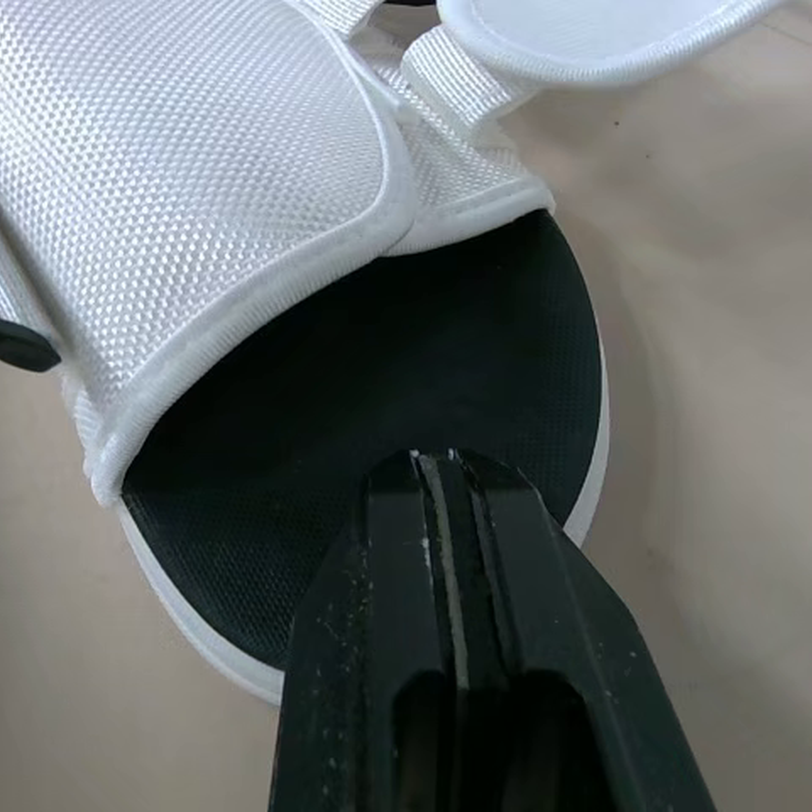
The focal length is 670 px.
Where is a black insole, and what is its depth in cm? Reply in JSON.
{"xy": [460, 345], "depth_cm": 11.7}
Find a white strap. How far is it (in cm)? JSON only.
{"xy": [471, 93], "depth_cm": 11.8}
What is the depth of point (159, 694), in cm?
11.0
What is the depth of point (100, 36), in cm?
10.6
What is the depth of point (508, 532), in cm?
6.8
